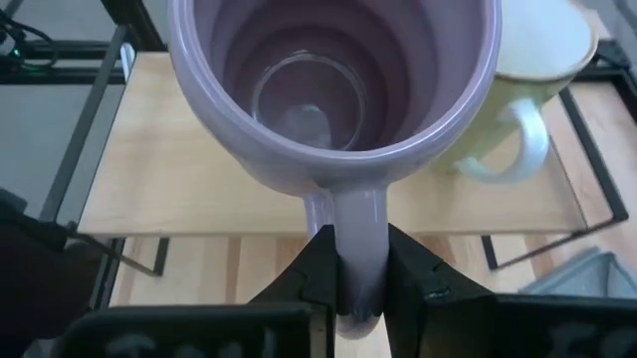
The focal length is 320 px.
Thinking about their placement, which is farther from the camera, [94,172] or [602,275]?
[602,275]

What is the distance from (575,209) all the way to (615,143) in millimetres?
317

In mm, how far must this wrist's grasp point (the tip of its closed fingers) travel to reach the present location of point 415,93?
64

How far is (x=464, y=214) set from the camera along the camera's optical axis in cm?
26.0

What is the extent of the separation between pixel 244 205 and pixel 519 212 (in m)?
0.224

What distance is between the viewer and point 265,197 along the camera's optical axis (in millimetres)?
264

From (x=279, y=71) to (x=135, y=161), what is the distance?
0.648 ft

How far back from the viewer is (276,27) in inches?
5.11

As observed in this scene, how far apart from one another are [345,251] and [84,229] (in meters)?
0.253

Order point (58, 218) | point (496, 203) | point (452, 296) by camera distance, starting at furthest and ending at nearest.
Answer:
point (496, 203) > point (58, 218) > point (452, 296)

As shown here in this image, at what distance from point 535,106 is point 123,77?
1.248 ft

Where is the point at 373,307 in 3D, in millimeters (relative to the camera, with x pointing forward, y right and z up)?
(84, 14, -33)

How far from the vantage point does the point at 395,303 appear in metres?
0.076

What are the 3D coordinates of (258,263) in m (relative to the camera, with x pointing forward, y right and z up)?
(0.386, -0.074, -0.099)

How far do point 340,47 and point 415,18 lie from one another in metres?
0.034

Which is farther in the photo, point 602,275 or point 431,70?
point 602,275

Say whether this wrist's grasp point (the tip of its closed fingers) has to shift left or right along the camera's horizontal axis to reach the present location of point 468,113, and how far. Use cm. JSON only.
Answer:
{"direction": "right", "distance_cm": 2.8}

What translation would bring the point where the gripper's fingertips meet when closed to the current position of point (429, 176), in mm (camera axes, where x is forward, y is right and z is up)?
(166, 83, 22)

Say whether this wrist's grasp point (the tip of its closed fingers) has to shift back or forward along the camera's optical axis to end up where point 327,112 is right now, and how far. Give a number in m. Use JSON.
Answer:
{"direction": "forward", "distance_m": 0.049}

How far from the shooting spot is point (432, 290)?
0.062 m

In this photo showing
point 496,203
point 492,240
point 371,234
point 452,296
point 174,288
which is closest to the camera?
point 452,296

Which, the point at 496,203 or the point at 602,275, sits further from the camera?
the point at 602,275

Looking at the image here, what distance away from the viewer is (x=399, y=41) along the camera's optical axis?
0.128 metres

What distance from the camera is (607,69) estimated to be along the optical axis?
51.5 cm

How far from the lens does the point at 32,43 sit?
1.649ft

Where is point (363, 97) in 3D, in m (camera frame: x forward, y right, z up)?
(0.152, 0.021, 0.039)

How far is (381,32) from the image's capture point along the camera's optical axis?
13.1cm
